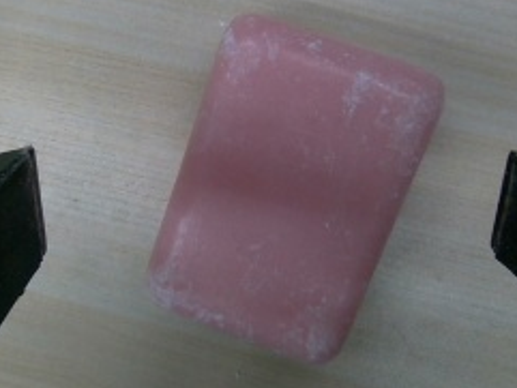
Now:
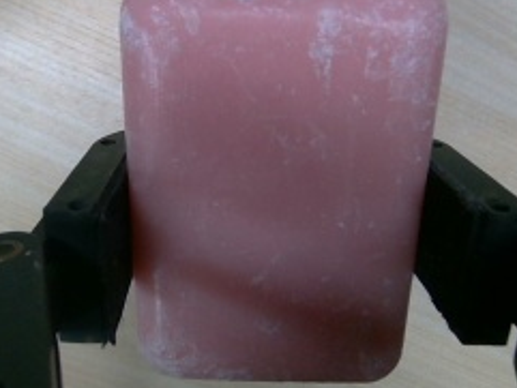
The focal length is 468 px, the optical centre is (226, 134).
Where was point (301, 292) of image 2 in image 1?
moved
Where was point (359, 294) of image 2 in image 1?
moved
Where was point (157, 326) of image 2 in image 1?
moved
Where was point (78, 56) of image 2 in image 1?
out of view
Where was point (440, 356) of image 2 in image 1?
out of view
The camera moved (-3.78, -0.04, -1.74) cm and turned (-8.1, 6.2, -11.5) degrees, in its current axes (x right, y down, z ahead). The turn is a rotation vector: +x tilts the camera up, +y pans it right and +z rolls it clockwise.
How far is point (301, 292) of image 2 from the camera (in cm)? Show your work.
Same point in image 1: it moved, so can't triangulate
Depth by eye ≈ 7.9 cm
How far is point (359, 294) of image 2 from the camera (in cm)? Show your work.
Same point in image 1: it moved, so can't triangulate
Depth by eye ≈ 7.9 cm
